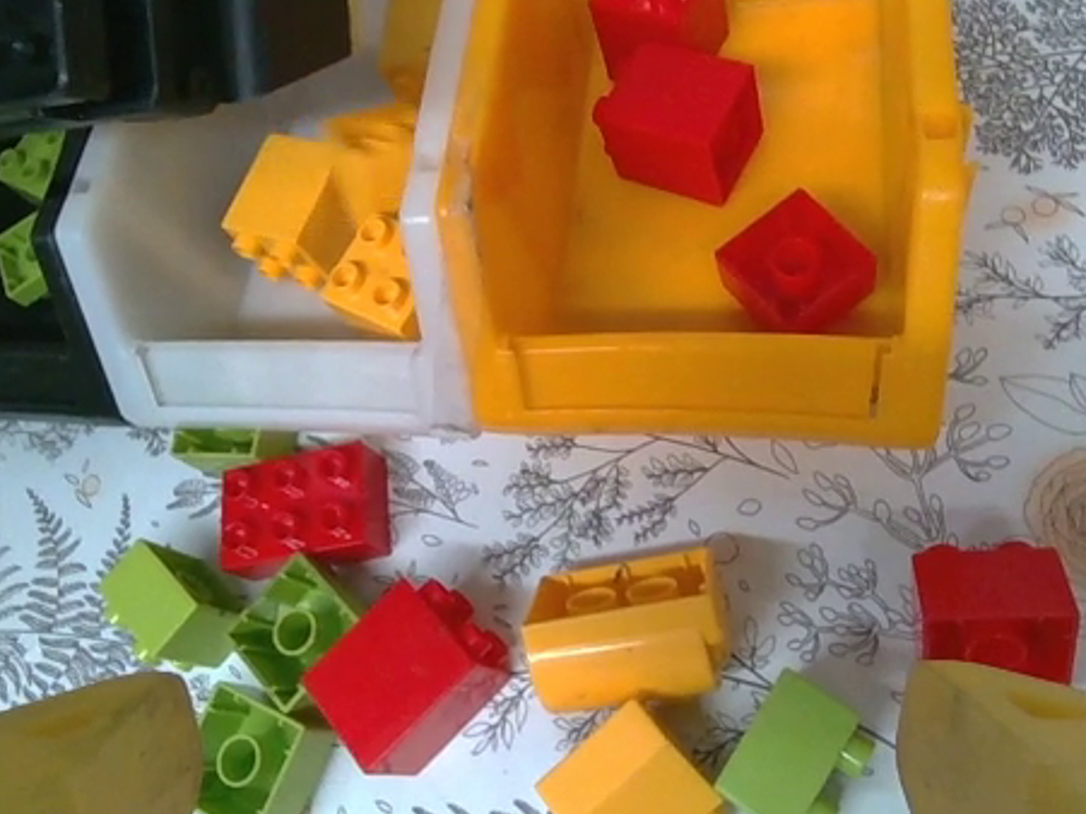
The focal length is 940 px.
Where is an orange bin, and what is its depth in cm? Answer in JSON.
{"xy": [591, 268], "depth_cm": 30.2}
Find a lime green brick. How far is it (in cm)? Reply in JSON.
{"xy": [805, 738], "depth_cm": 20.6}
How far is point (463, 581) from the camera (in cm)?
27.7
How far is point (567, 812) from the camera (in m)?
0.215
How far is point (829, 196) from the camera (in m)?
0.288
